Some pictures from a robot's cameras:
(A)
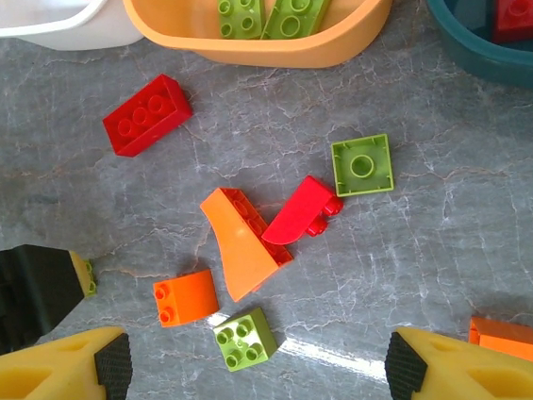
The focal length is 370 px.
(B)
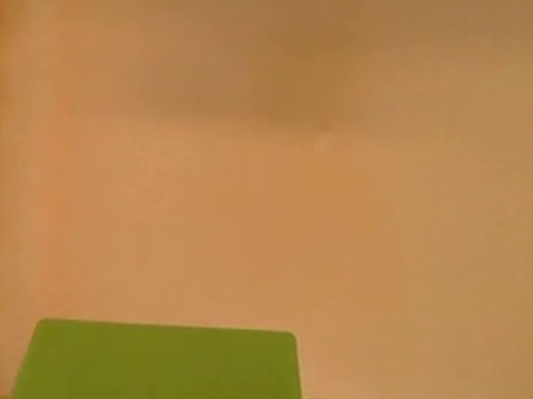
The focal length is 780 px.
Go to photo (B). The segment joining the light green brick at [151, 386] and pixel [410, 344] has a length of 9.9 cm.
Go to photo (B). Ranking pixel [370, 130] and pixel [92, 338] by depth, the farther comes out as pixel [370, 130].
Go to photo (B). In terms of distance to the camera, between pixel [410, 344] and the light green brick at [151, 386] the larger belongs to pixel [410, 344].
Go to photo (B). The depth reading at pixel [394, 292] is 16.6 cm.
